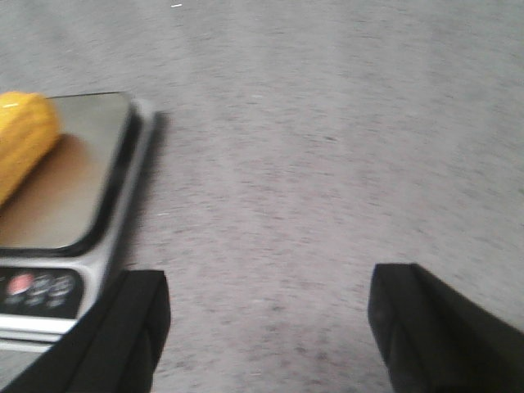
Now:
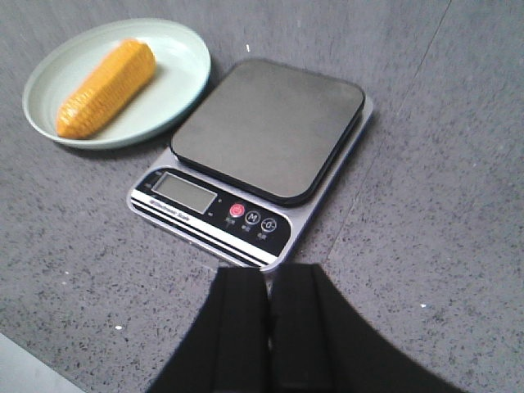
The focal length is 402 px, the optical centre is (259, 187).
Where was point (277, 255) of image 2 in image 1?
[75, 316]
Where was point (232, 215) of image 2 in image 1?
[13, 293]
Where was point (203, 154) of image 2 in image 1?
out of view
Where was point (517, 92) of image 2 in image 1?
[291, 46]
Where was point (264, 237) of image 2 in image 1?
[59, 301]
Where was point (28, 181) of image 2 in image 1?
out of view
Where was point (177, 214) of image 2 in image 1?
out of view
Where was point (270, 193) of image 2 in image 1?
[48, 248]
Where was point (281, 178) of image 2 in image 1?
[58, 225]
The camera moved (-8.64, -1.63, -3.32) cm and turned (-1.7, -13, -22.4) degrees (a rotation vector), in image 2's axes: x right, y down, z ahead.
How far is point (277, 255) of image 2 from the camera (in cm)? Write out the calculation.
Same point in image 1: (75, 316)
Lens distortion: small
With the camera's turn undone = (75, 316) rotated by (1.7, 13, 22.4) degrees = (146, 237)
Parallax in x = 146 - 277 = -131 px
Pixels from centre = 146 - 259 = -113 px
Depth = (focal length · move right - pixels from centre · move ahead) / parallax = (402 · (-8.64) - (-113) · (-3.32)) / (-131) = (-3473.28 - 375.16) / (-131) = -3848.44 / (-131) = 29.4 cm
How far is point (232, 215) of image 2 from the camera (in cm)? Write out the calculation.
Same point in image 1: (13, 293)
Lens distortion: small
With the camera's turn undone = (13, 293) rotated by (1.7, 13, 22.4) degrees = (107, 196)
Parallax in x = 107 - 232 = -125 px
Pixels from centre = 107 - 259 = -152 px
Depth = (focal length · move right - pixels from centre · move ahead) / parallax = (402 · (-8.64) - (-152) · (-3.32)) / (-125) = (-3473.28 - 504.64) / (-125) = -3977.92 / (-125) = 31.8 cm
